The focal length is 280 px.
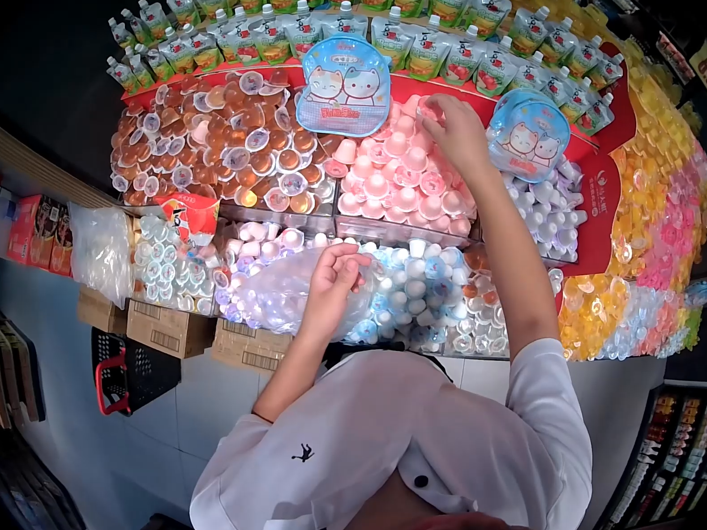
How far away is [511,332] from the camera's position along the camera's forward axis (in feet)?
1.130

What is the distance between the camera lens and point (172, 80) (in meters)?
0.406

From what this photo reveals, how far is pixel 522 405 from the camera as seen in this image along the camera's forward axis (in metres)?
0.254

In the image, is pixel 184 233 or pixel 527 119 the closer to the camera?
pixel 527 119

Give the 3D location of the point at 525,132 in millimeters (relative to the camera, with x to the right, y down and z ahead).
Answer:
(308, -235, 380)

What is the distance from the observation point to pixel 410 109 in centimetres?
46.4

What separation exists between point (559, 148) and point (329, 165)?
46.0 cm

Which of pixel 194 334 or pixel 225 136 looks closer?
pixel 225 136

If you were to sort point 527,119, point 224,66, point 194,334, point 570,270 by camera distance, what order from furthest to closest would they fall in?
point 194,334, point 570,270, point 224,66, point 527,119

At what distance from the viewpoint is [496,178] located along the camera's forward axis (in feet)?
1.121

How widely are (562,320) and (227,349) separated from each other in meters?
1.185

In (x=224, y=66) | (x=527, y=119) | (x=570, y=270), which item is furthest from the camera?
(x=570, y=270)

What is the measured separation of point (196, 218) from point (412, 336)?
55.6 centimetres

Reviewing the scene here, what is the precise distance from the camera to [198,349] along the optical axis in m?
0.960

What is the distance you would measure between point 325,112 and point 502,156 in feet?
1.078

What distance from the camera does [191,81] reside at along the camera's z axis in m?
0.405

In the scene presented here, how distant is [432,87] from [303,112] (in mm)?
246

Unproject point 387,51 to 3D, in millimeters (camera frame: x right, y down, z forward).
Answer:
(60, -371, 371)

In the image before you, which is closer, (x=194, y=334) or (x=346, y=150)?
(x=346, y=150)

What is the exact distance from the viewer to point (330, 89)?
0.377m

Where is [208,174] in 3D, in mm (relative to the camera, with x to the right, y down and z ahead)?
(-298, -185, 490)

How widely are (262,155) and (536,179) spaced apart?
0.569 meters

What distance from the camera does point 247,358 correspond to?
101.3 centimetres
